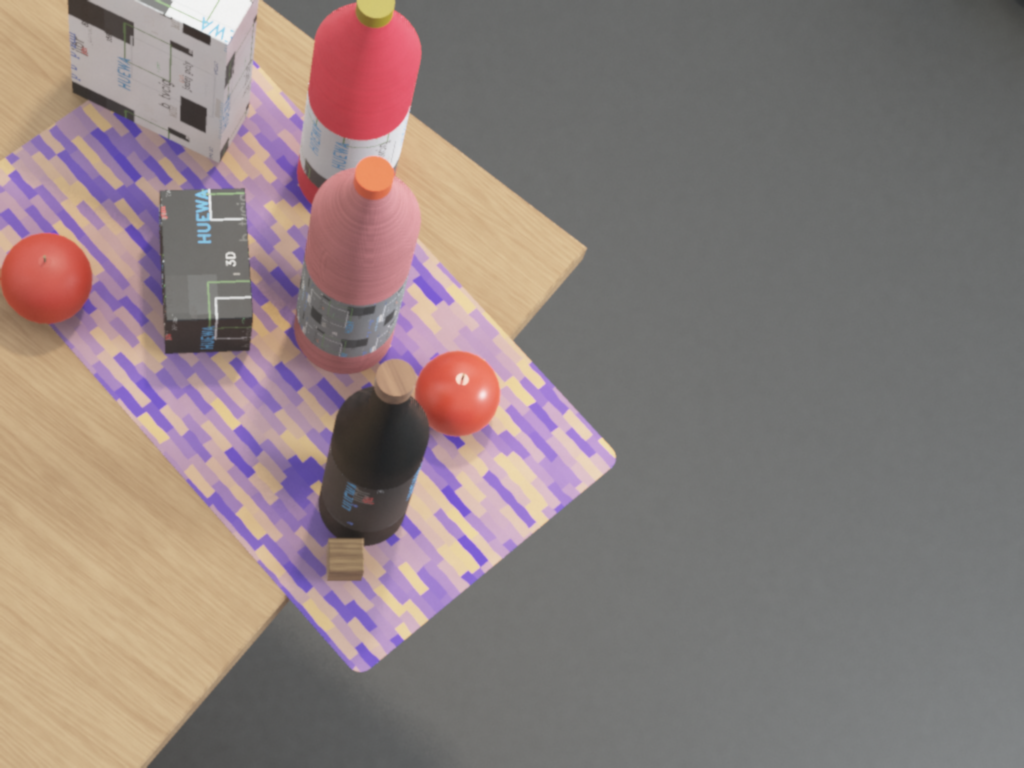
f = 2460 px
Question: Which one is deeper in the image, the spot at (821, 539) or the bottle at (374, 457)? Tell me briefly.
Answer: Farther: the spot at (821, 539)

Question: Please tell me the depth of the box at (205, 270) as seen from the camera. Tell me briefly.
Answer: The camera is 2.10 m from the box at (205, 270).

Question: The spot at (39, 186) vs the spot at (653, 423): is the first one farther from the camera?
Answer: no

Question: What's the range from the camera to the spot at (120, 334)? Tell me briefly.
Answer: Close to 2.15 m.

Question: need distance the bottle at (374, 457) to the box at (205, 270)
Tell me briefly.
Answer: Just about 0.28 m.

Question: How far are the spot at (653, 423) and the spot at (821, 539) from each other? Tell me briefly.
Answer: It comes to 0.25 m.

